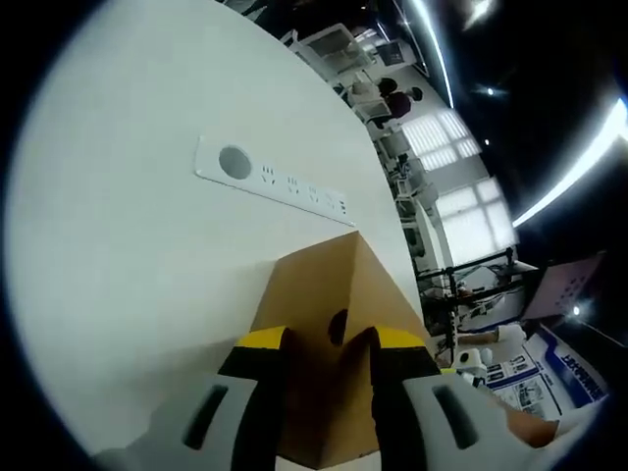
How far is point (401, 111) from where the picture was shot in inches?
105.51

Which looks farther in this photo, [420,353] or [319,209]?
[319,209]

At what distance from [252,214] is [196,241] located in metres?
0.071

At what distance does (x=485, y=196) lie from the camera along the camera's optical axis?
3.755 metres

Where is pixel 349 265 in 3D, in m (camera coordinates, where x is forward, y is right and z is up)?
(0.136, 0.016, -0.019)

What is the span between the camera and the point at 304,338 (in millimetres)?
111

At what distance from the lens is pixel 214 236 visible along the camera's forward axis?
0.515ft

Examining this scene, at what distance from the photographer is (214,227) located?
0.159 m

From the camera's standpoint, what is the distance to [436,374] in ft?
0.199

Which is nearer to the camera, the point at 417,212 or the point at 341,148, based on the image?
the point at 341,148

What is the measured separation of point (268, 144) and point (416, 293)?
68.5 centimetres

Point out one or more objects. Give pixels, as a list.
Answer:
- white table (128,246)

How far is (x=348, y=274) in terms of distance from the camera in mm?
131

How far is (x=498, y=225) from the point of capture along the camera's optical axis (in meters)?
3.562

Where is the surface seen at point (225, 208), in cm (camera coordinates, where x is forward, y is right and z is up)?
(17.4, -9.4, 2.7)

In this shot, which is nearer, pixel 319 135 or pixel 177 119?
pixel 177 119

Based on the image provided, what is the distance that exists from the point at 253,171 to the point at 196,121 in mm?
92

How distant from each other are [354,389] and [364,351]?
0.080ft
